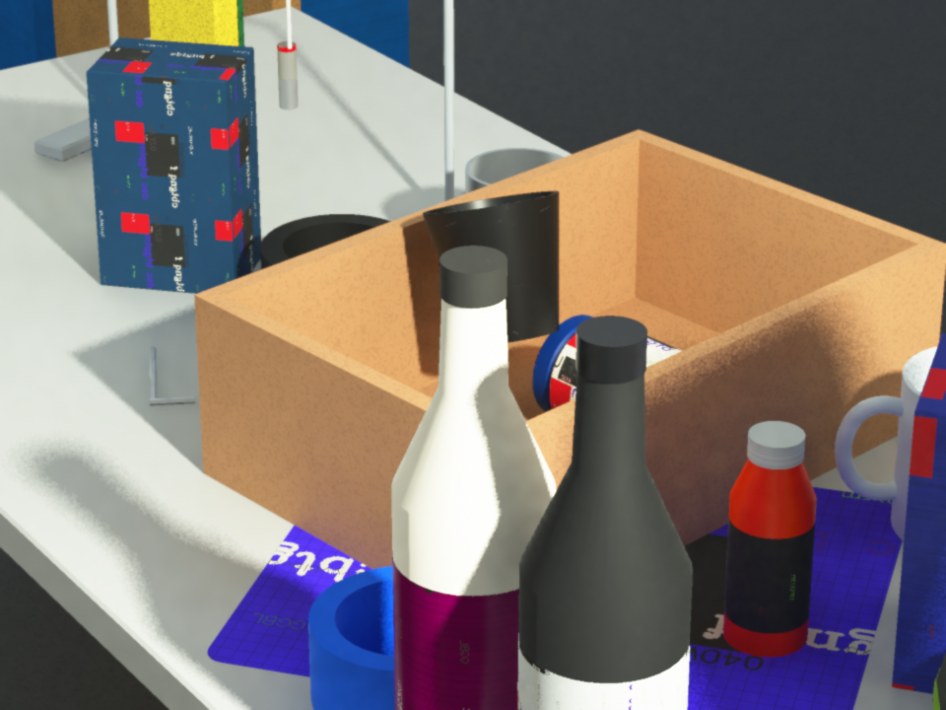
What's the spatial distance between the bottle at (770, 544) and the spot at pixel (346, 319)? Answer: Around 1.2 feet
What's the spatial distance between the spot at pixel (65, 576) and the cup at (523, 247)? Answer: Around 1.1 feet
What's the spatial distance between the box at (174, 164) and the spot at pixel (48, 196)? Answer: Around 0.7 feet
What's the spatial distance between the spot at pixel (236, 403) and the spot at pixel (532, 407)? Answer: Around 0.7 feet
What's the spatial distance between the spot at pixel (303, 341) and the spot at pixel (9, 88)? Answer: Around 2.6 feet
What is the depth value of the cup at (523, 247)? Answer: Around 5.3 feet
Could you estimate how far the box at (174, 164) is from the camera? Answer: Around 6.0 feet
